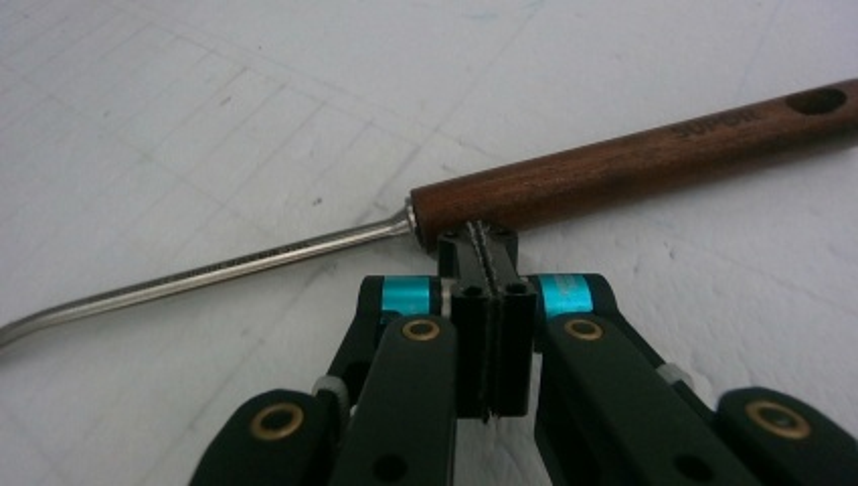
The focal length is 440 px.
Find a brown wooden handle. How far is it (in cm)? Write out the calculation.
Pixel: (525, 195)
Edge pixels: (631, 134), (646, 195)
Apparent size = sqrt((646 - 631)^2 + (195 - 134)^2) = 63 px
Actual size ≈ 1.6 cm
Depth = focal length * actual size / apparent size = 440 * 1.6 / 63 = 11.2 cm
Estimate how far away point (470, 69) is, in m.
0.148
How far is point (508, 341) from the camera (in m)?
0.076
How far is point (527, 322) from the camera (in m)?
0.075
